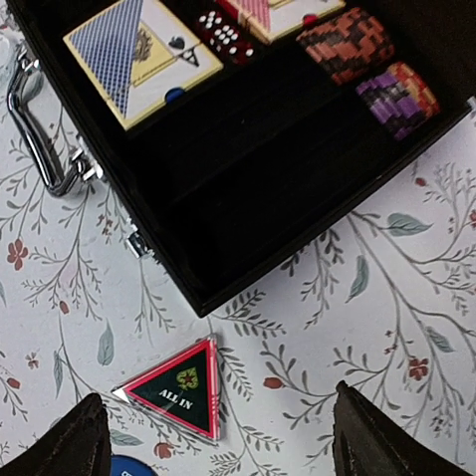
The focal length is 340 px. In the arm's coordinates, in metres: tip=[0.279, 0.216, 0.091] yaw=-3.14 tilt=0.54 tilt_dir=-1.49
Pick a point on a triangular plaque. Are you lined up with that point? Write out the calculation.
Triangular plaque: at (178, 388)
Spot straight below the gripper: (227, 346)
Gap right in the image ≈ -0.028 m
Gap up in the image ≈ -0.024 m
Image right, in the arm's axes = (cos(yaw), sin(yaw)) = (cos(-3.14), sin(-3.14)) = (-1.000, -0.002)
Image up, in the arm's axes = (-sin(yaw), cos(yaw)) = (0.002, -1.000)
Move = gap right · image right + gap up · image up = -0.028 · (-1.000, -0.002) + (-0.024) · (0.002, -1.000) = (0.028, 0.024) m
Goal = tip + move = (0.279, 0.216) + (0.028, 0.024) = (0.307, 0.240) m
Distance to move = √(0.028² + 0.024²) = 0.037 m
Lined up (within 0.02 m)? 0.037 ≥ 0.02, so no
